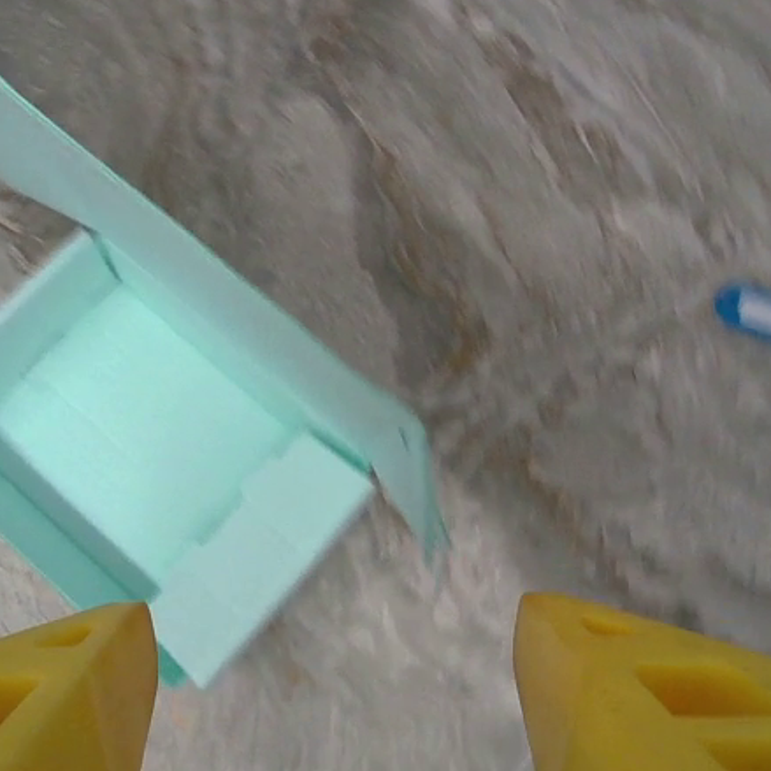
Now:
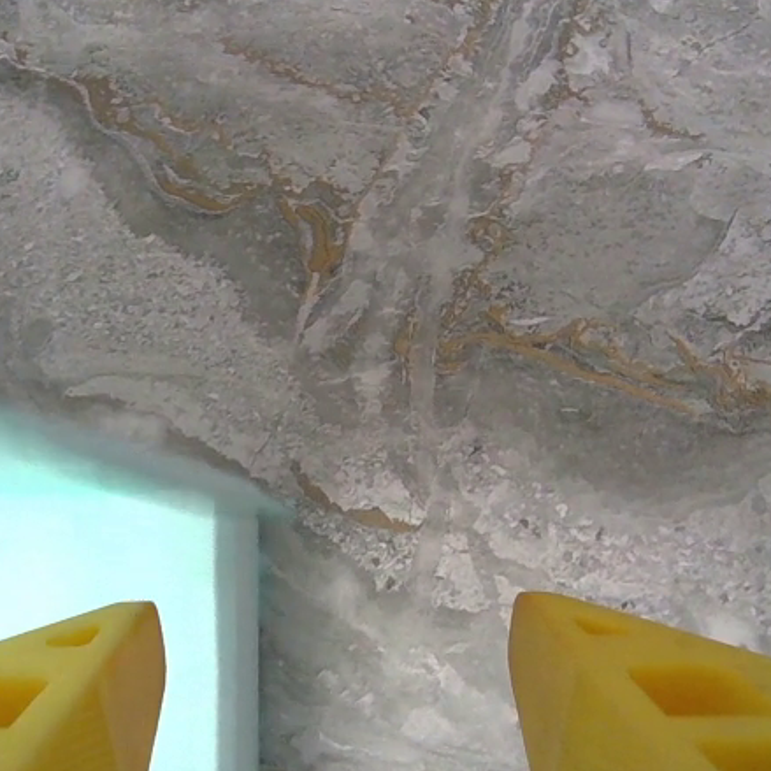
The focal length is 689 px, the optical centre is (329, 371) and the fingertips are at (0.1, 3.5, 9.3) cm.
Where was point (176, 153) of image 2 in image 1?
[411, 236]
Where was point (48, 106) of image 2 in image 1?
[351, 146]
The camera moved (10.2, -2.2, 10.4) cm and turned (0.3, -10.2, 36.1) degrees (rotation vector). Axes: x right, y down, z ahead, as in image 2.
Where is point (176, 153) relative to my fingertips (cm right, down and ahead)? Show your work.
In image 1: (411, 236)
Lens distortion: small
Corrected for the turn = (411, 236) rotated by (-0.3, 10.2, -36.1) degrees = (433, 175)
Parallax in x = 433 − 176 = 257 px
Pixels from centre = 433 − 329 = 104 px
Depth = (focal length × move right − pixels from centre × move ahead) ÷ parallax = (689 × 10.2 − 104 × 10.4) ÷ 257 = (7027.8 − 1081.6) ÷ 257 = 5946.2 ÷ 257 = 23.1 cm
Right of the camera = (x − centre x) × depth ÷ focal length = (176 − 329) × 23.1 ÷ 689 = -5.1 cm
Down from the camera = (y − centre y) × depth ÷ focal length = (153 − 371) × 23.1 ÷ 689 = -7.3 cm
Offset = (right, down, depth) − fingertips = (-5.1, -7.3, 23.1) − (0.1, 3.5, 9.3) = (-5.2, -10.8, 13.8) cm
Would closing now pinch that exact spot? no
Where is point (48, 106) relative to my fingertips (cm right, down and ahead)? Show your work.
In image 1: (351, 146)
Lens distortion: small
Corrected for the turn = (351, 146) rotated by (-0.3, 10.2, -36.1) degrees = (330, 142)
Parallax in x = 330 − 48 = 282 px
Pixels from centre = 330 − 329 = 1 px
Depth = (focal length × move right − pixels from centre × move ahead) ÷ parallax = (689 × 10.2 − 1 × 10.4) ÷ 282 = (7027.8 − 10.4) ÷ 282 = 7017.4 ÷ 282 = 24.9 cm
Right of the camera ≈ -10.3 cm
Down from the camera ≈ -9.7 cm
Offset = (right, down, depth) − fingertips = (-10.3, -9.7, 24.9) − (0.1, 3.5, 9.3) = (-10.4, -13.2, 15.6) cm
Would closing now pinch that exact spot? no
